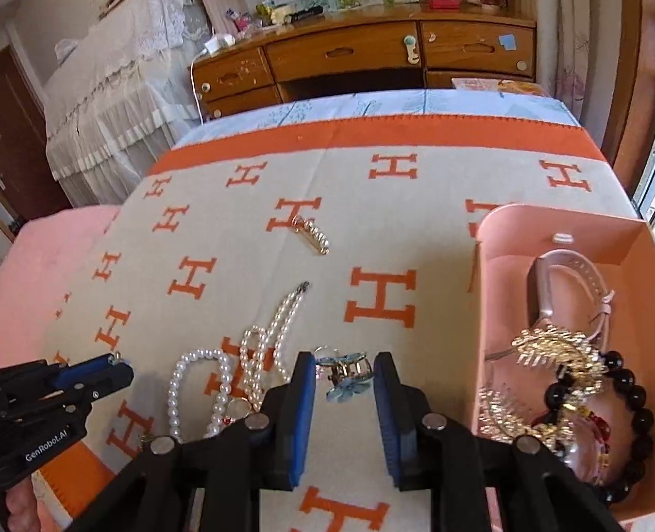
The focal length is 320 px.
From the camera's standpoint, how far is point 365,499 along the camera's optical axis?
0.428 ft

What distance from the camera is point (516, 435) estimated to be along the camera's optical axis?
0.115m

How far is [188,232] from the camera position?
0.317 metres

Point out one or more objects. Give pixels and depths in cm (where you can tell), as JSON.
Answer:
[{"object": "pink box", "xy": [575, 218], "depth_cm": 15.1}, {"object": "pink watch strap", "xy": [565, 280], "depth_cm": 17.0}, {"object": "black bead bracelet", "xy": [637, 404]}, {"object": "blue butterfly clip", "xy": [343, 379]}]

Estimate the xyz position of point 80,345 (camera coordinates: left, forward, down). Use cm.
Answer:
(27.7, 26.2, 8.4)

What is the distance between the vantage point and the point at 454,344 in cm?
17.2

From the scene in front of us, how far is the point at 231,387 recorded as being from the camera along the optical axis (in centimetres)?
19.1

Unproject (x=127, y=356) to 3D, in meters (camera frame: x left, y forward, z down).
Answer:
(0.181, 0.233, 0.079)

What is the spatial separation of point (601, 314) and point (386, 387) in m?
0.149

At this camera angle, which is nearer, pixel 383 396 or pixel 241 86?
pixel 383 396

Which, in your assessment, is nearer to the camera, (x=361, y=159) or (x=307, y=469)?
(x=307, y=469)

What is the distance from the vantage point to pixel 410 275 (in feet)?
0.692

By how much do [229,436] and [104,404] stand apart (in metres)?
0.234

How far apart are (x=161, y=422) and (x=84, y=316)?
0.663 feet

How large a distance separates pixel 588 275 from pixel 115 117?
164.2 centimetres

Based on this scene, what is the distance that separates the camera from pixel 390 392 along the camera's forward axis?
8.8 cm

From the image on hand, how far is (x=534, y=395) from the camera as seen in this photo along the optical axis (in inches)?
4.98

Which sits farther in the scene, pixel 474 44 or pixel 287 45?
pixel 287 45
